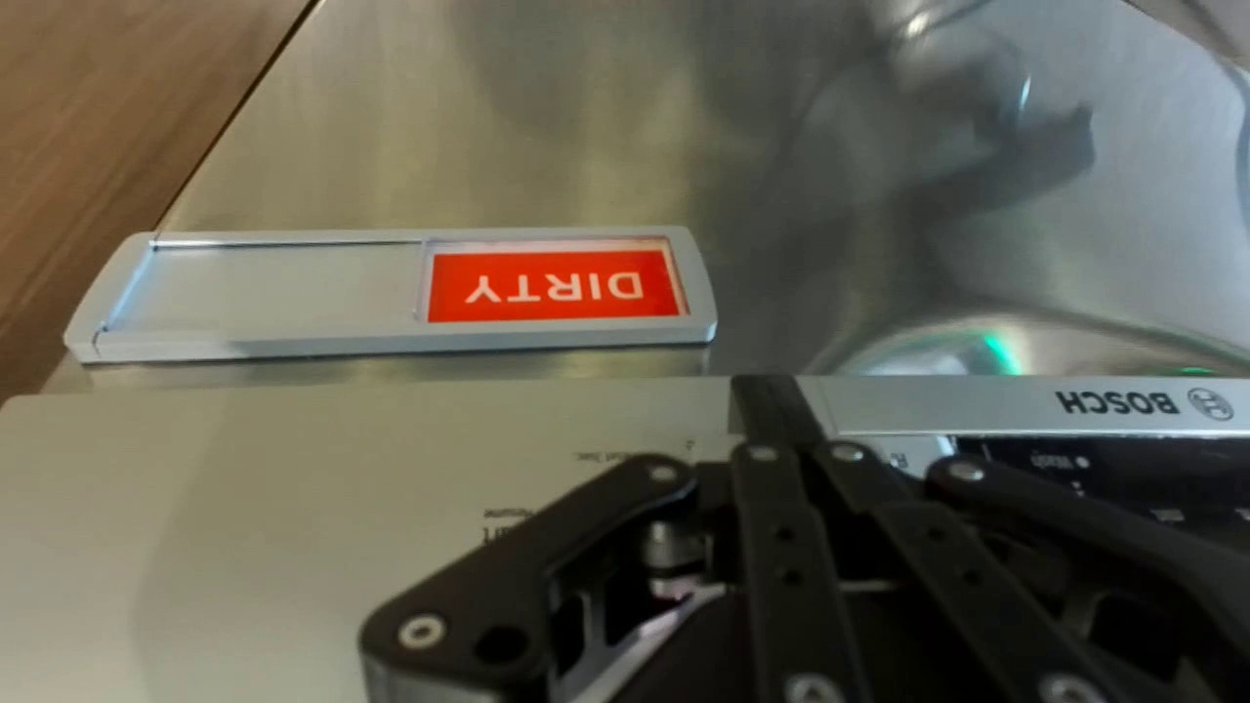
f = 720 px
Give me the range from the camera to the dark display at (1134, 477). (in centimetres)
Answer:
Roughly 18.2 centimetres.
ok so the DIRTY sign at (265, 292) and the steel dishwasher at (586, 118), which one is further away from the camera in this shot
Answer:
Probably the steel dishwasher.
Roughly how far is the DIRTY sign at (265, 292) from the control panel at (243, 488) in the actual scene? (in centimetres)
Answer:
The distance is about 6.9 centimetres.
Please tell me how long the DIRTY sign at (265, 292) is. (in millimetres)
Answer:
I make the DIRTY sign at (265, 292) about 178 millimetres.
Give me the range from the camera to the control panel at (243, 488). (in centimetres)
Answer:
It's about 16.4 centimetres away.
